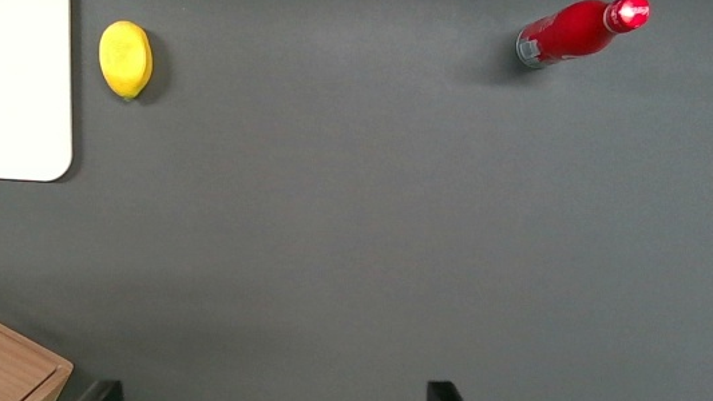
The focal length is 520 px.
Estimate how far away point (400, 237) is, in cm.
65.0
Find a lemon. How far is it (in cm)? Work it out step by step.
Pixel: (125, 46)
Edge pixels: (115, 21), (136, 95)
Apparent size = √((136 - 115)² + (95 - 21)²) = 77 px
Real size ≈ 8.3 cm
Depth = focal length × real size / apparent size = 520 × 8.3 / 77 = 56.1 cm
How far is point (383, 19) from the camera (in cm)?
60.7
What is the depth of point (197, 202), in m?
0.643
